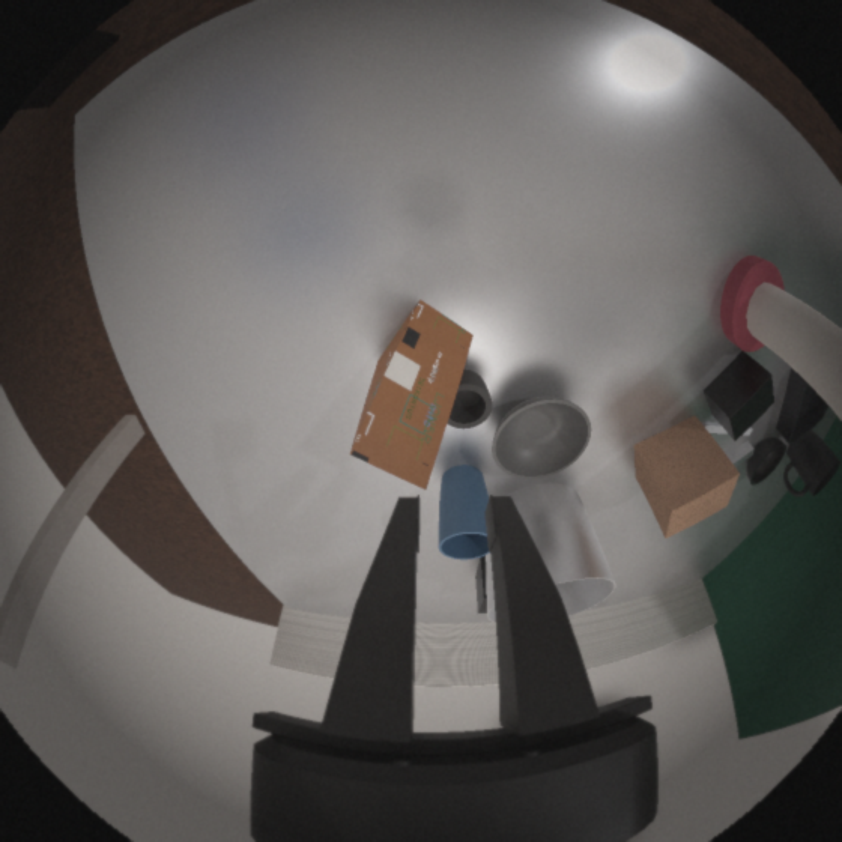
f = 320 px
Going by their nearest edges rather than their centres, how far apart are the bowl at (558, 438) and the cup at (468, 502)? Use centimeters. 2.7
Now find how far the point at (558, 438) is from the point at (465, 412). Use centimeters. 9.1
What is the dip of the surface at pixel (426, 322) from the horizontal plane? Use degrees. 61
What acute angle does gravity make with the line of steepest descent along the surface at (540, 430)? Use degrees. 90
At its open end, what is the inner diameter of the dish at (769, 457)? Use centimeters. 7.2
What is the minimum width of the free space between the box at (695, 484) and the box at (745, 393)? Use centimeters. 2.0
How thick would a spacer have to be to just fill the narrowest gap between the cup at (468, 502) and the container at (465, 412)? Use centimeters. 6.1
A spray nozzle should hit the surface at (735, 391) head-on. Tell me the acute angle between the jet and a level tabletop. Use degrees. 0
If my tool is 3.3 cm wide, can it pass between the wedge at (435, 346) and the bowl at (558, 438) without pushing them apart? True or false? True
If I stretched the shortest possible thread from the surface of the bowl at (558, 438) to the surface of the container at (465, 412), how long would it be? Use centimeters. 1.1
